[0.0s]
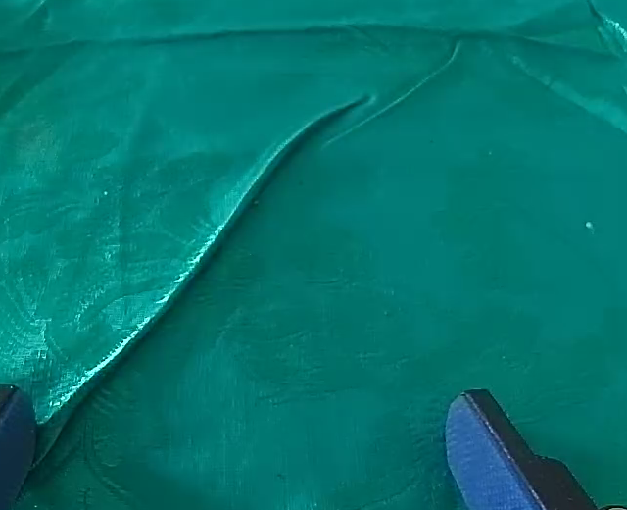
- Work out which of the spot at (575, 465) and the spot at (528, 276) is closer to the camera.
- the spot at (575, 465)
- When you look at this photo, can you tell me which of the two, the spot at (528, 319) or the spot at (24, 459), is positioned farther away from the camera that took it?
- the spot at (528, 319)
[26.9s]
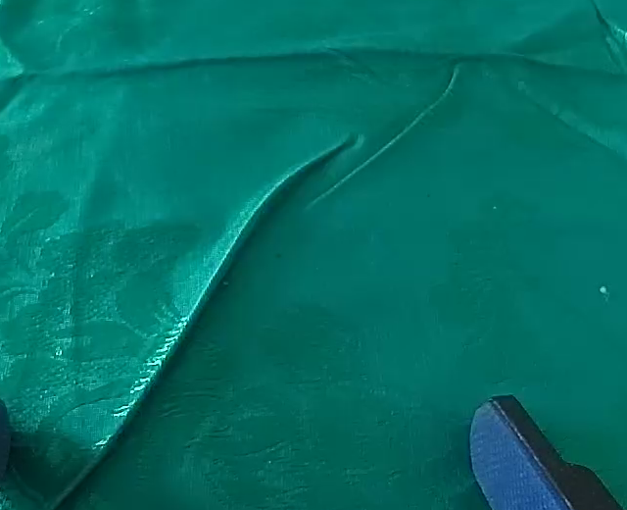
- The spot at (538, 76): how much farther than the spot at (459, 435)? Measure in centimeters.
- around 7.1cm
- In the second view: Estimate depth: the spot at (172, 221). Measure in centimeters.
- around 14.1cm
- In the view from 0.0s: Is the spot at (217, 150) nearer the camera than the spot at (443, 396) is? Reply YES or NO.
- NO
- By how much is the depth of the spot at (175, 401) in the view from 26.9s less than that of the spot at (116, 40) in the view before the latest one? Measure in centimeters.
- 7.9cm
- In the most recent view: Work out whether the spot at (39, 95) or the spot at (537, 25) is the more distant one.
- the spot at (537, 25)
